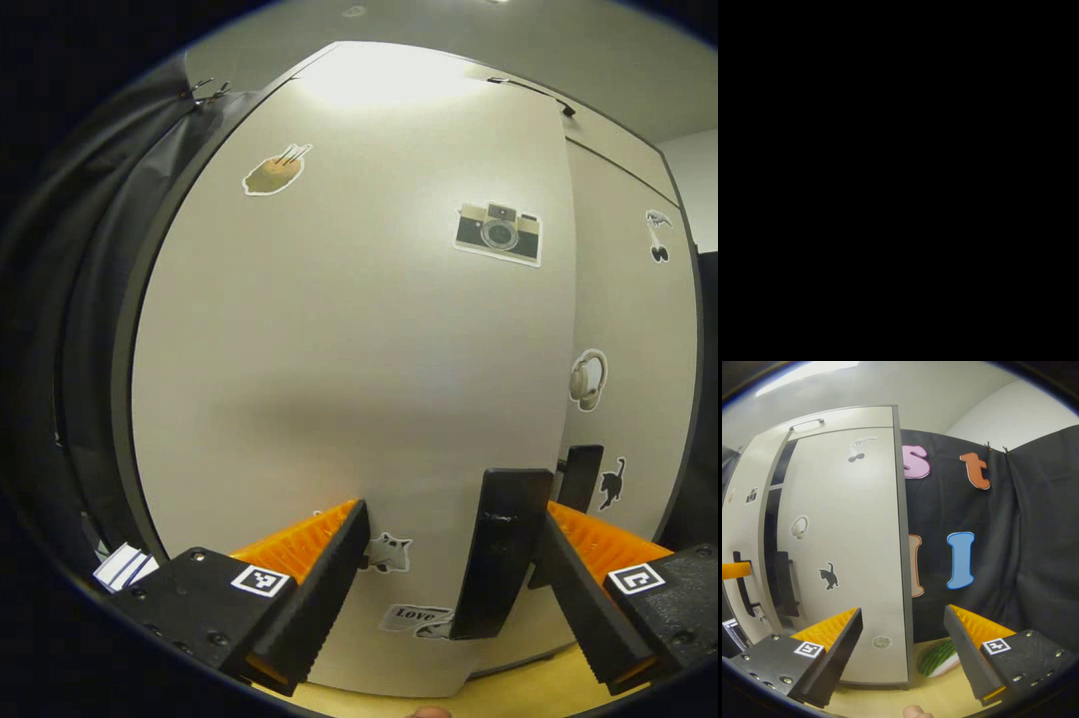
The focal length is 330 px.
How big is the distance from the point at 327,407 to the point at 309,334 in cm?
3.9

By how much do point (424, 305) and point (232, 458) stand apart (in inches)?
5.00

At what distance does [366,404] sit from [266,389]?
0.048 m

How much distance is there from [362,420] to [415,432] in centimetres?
2.4

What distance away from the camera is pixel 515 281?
139 mm

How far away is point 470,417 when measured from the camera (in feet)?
0.450

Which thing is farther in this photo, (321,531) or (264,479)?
(264,479)

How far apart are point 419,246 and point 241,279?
90 millimetres

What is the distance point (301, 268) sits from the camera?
5.81 inches

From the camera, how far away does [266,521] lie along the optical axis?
0.470 ft

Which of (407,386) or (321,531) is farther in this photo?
(407,386)

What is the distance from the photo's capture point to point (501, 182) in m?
0.143

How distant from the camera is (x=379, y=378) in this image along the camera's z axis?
5.58 inches

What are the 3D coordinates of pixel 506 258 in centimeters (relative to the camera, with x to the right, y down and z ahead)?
(7.1, -5.9, 14.0)

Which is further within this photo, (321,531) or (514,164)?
(514,164)

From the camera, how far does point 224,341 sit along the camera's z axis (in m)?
0.149

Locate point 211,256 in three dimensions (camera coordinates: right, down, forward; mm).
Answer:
(-84, -61, 153)

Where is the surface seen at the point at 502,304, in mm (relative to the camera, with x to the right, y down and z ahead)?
(68, -31, 139)

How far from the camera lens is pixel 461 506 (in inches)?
5.31

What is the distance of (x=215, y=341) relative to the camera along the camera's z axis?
14.9 centimetres

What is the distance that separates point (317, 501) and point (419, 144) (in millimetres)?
228
